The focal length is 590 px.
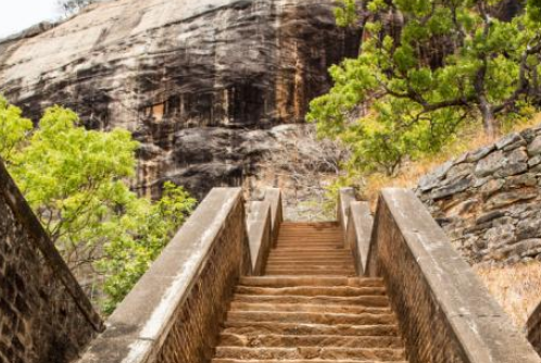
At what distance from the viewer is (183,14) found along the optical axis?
93.1 ft

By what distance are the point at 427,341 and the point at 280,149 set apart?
66.8 feet

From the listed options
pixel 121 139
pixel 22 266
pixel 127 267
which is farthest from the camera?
pixel 121 139

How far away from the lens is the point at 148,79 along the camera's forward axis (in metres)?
26.4

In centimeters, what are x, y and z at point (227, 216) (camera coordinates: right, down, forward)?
(-50, 41, 680)

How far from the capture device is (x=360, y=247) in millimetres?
9169

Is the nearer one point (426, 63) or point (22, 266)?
point (22, 266)

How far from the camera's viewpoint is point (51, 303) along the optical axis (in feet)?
11.6

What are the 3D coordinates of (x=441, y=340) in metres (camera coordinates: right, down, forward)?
(1.17, 1.09, 4.07)

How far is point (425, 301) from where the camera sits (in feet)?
15.2

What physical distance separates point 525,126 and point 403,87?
190 inches

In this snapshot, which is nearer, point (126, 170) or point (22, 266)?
point (22, 266)

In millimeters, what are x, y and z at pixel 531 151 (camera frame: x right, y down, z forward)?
(4260, -485, 9811)

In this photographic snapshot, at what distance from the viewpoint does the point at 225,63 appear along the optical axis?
26149 millimetres

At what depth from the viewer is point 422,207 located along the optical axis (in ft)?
20.8

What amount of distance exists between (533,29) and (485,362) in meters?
12.8

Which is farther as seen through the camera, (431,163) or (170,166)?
(170,166)

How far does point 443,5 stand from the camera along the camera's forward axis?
598 inches

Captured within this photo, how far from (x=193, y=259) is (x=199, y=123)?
20.7 meters

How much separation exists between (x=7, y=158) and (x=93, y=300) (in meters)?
6.53

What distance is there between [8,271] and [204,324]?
7.55 ft

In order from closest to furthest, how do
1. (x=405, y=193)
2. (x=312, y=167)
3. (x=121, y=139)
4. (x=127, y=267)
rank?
(x=405, y=193), (x=127, y=267), (x=121, y=139), (x=312, y=167)

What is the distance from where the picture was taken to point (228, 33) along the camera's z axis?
26860 millimetres
